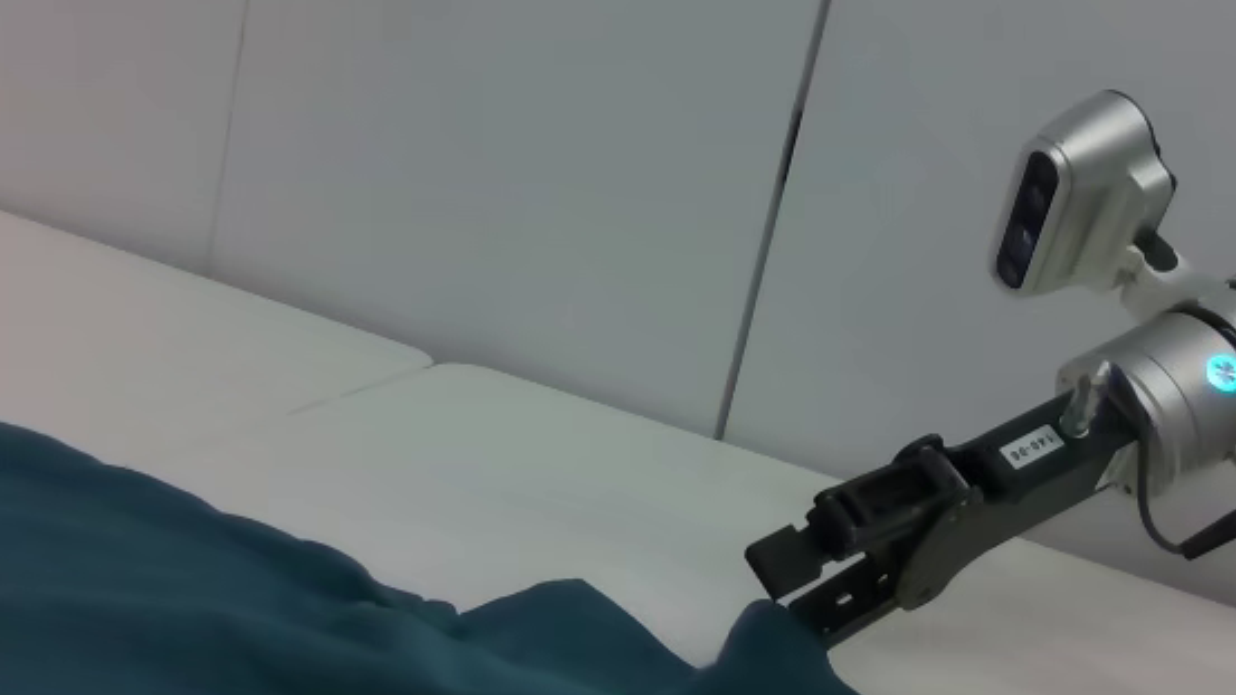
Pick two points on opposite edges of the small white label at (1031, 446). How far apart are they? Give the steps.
Actual span ≈ 2.3 cm
Endpoints: (1007, 459), (1059, 433)
Span in the image = sqrt((1059 - 1007)^2 + (459 - 433)^2) = 58 px
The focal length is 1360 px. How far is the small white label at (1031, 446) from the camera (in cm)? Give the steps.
Depth = focal length * actual span / span in the image = 1360 * 2.3 / 58 = 53.9 cm
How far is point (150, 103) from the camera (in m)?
0.987
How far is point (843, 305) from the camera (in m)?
0.822
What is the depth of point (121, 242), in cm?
101.0
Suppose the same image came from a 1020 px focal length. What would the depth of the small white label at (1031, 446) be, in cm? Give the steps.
Depth = focal length * actual span / span in the image = 1020 * 2.3 / 58 = 40.4 cm
